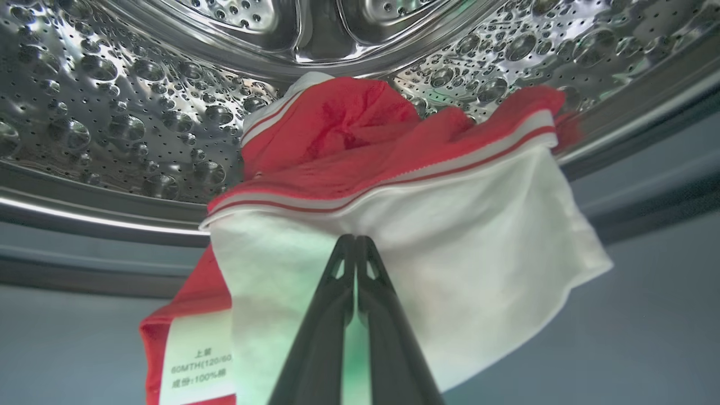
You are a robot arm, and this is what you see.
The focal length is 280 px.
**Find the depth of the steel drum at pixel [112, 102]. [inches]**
9.0 inches

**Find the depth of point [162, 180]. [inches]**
9.0 inches

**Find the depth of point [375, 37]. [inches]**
12.3 inches

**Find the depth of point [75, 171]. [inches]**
7.8 inches

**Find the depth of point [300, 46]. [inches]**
12.7 inches

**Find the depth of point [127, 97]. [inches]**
9.4 inches

